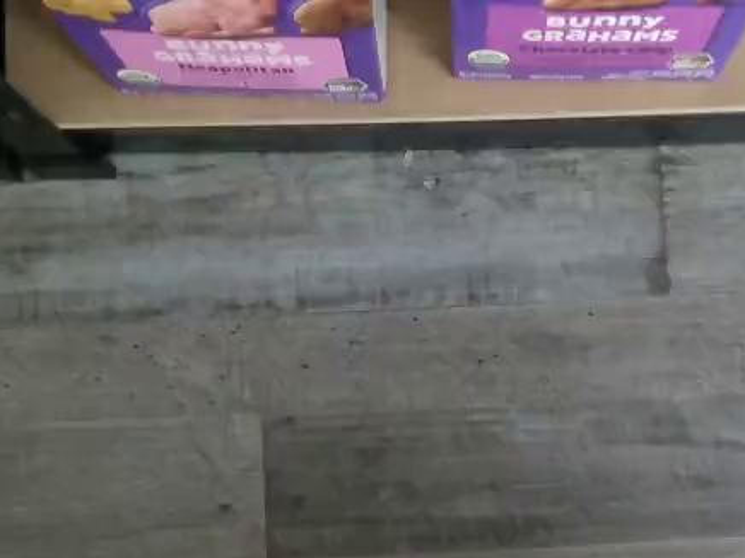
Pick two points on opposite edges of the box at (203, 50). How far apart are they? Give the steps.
Real size ≈ 14.0 cm
Edges: (82, 50), (385, 50)
Size in the image = 385 - 82 = 303 px
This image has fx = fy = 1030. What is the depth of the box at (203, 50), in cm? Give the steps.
Depth = focal length × real size / size in the image = 1030 × 14.0 / 303 = 47.6 cm
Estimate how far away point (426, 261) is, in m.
0.60
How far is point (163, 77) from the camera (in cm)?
51.0
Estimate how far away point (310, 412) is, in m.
0.60
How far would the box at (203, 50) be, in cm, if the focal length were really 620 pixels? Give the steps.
Depth = focal length × real size / size in the image = 620 × 14.0 / 303 = 28.6 cm
